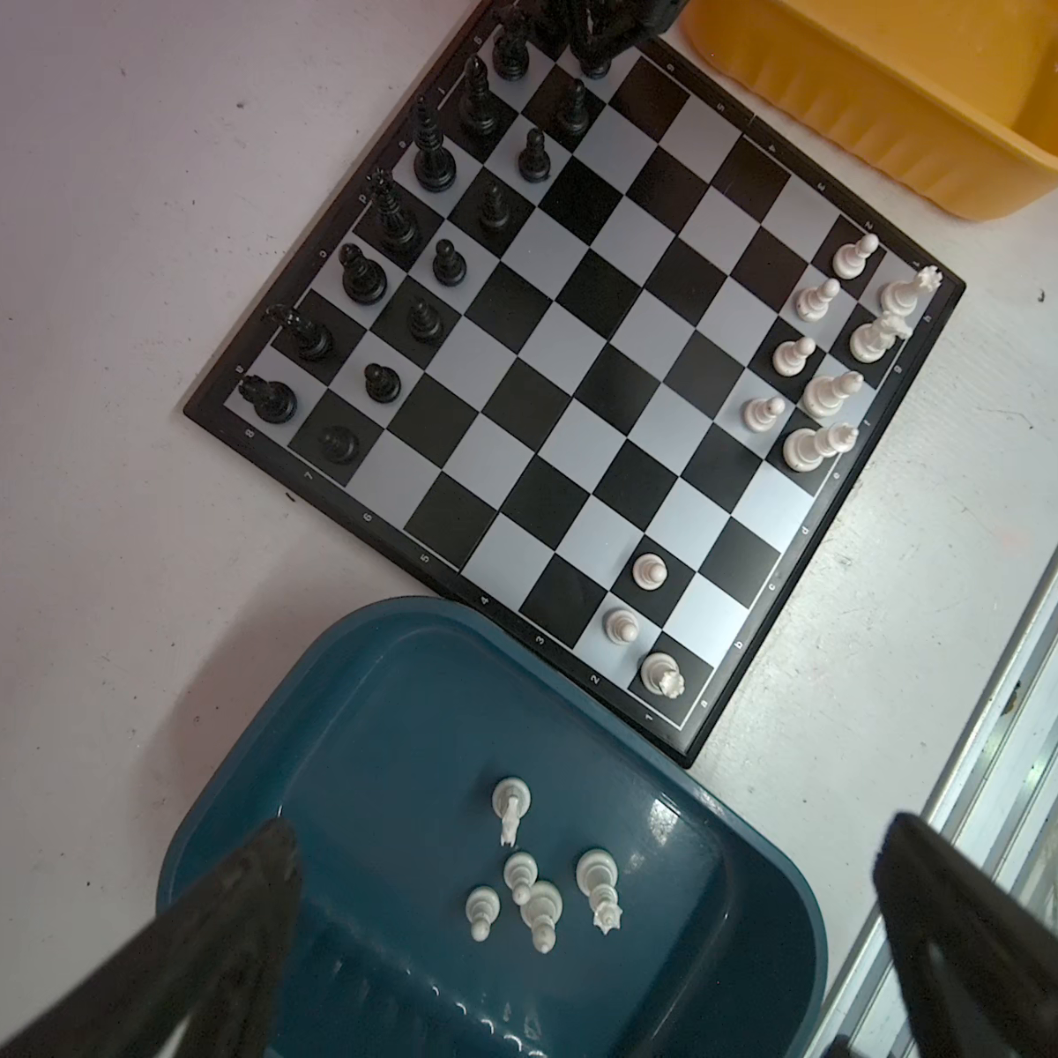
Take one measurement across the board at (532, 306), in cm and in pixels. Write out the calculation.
Physical span ≈ 28.3 cm
Edge pixels: (350, 179), (833, 515)
Apparent span = √((833 - 350)² + (515 - 179)²) = 588 px
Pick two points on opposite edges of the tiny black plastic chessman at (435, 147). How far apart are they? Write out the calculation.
Physical span ≈ 3.2 cm
Edge pixels: (435, 118), (435, 191)
Apparent span = 191 - 118 = 73 px
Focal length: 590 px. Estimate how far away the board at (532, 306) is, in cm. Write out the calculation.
Depth = focal length · physical span / apparent span = 590 · 28.3 / 588 = 28.4 cm
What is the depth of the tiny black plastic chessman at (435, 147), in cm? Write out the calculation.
Depth = focal length · physical span / apparent span = 590 · 3.2 / 73 = 25.9 cm
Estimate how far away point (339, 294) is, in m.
0.280
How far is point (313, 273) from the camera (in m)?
0.279
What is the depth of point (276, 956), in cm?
9.0
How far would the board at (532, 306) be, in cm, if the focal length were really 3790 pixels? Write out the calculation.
Depth = focal length · physical span / apparent span = 3790 · 28.3 / 588 = 182.4 cm
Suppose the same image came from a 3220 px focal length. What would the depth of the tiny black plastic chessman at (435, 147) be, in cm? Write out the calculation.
Depth = focal length · physical span / apparent span = 3220 · 3.2 / 73 = 141.2 cm
